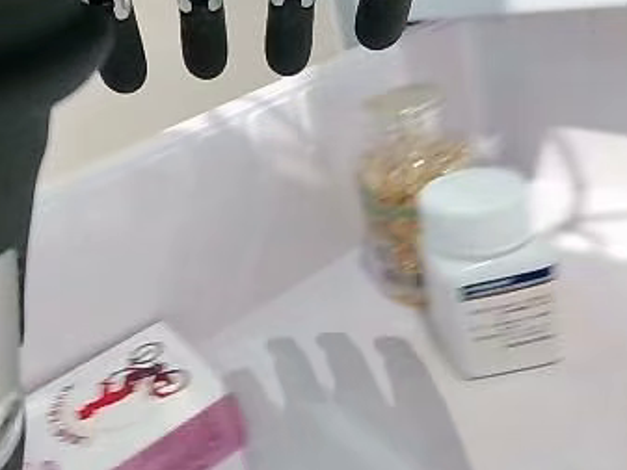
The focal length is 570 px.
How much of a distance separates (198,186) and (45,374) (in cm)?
10.9

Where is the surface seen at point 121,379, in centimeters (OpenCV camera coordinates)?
(-8.0, 6.1, 23.7)

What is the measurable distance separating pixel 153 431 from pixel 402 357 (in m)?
0.106

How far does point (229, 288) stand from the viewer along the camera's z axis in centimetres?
28.6

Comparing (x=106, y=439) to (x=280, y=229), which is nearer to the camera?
(x=106, y=439)

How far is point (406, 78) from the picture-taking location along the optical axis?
310 millimetres

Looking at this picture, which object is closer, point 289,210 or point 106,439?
point 106,439

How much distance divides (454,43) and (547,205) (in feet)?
0.325

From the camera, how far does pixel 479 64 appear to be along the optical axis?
31.8cm

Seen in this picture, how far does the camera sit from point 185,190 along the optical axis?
268mm

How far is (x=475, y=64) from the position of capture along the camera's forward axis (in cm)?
31.9

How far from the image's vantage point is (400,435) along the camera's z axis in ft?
0.713

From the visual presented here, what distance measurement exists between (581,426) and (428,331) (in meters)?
0.072

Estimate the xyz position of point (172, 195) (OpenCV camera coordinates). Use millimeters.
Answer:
(-68, -18, 266)

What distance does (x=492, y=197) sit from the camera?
0.215 m

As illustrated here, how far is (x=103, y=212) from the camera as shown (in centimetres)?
25.3
